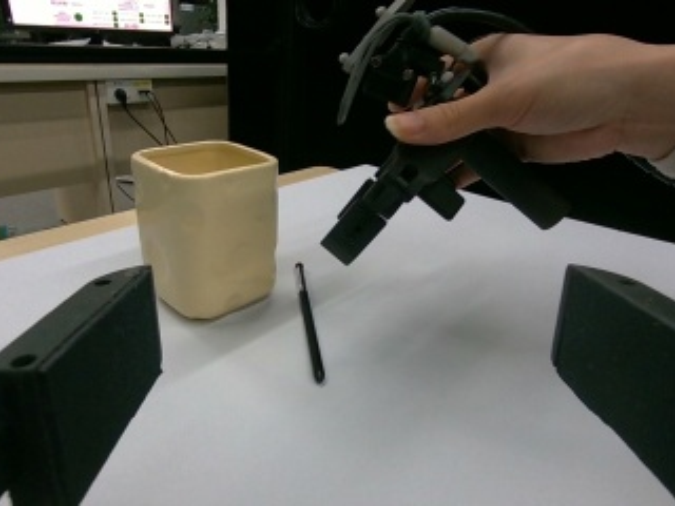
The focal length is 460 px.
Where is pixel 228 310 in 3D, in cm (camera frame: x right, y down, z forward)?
(-7.9, 4.2, 32.9)

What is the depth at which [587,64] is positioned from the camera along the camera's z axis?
23.9 centimetres

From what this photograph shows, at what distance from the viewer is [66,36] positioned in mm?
1648

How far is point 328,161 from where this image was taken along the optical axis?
1.57 m

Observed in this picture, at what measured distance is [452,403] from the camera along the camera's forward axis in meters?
0.27

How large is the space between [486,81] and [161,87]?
1660mm

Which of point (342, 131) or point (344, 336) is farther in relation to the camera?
point (342, 131)

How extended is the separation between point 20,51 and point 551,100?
110.2 cm

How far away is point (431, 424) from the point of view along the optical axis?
10.13 inches

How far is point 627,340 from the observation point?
0.08m

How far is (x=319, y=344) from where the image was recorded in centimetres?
31.7

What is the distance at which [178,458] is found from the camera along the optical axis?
0.22m

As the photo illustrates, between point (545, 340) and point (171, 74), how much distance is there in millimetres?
1677

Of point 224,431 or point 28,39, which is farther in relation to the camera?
point 28,39

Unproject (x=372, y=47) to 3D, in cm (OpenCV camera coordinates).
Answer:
(2.0, -11.8, 26.2)

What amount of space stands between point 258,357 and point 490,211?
40.7 cm

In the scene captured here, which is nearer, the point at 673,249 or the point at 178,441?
the point at 178,441
